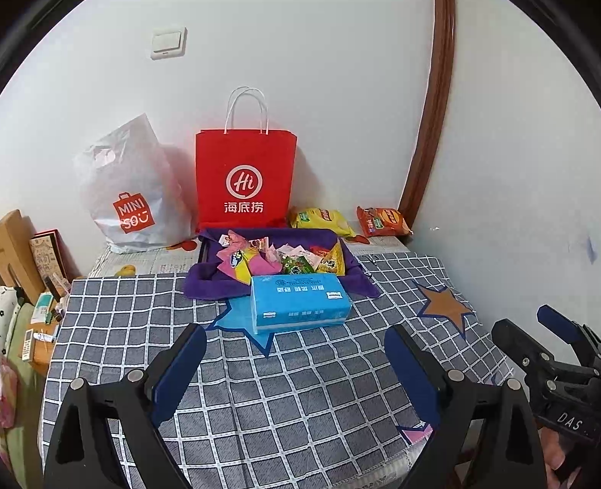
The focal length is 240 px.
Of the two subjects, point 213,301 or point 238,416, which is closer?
point 238,416

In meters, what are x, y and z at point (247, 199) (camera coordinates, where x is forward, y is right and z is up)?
(0.553, -0.129, 0.109)

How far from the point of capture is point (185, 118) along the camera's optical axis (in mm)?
480

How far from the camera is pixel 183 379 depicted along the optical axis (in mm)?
77

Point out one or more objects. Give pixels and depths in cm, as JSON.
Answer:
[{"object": "blue tissue pack", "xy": [300, 303], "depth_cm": 35.2}, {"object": "purple tray", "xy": [208, 284], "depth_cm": 38.7}]

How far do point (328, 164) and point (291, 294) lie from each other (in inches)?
17.88

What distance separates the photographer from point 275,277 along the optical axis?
39.4 centimetres

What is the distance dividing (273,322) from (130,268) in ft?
1.19

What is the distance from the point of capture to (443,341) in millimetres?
367

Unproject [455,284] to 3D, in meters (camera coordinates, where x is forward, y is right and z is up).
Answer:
(0.617, 0.491, -0.118)

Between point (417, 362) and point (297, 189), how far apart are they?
65.1 centimetres

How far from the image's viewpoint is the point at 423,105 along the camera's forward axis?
0.62 metres

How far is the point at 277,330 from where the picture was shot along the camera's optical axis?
1.184 feet

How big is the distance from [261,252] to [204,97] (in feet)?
1.36

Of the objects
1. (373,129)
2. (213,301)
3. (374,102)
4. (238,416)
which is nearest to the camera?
(238,416)

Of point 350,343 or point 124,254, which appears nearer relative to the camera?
point 350,343

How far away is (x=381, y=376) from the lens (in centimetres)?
30.3

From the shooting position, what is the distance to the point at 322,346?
1.152 ft
